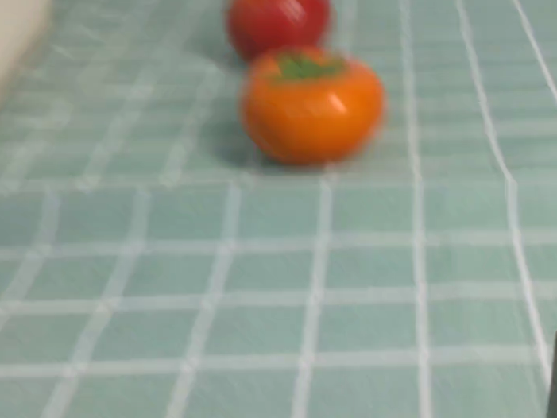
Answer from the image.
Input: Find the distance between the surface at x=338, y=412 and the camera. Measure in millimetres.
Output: Approximately 269 millimetres.
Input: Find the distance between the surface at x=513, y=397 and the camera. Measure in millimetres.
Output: Approximately 271 millimetres.
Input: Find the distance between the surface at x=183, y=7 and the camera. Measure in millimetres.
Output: Approximately 589 millimetres.
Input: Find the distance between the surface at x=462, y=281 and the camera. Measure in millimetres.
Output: Approximately 318 millimetres.
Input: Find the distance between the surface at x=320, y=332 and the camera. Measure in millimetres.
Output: Approximately 301 millimetres.
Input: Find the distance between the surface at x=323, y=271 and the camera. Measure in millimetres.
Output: Approximately 331 millimetres.
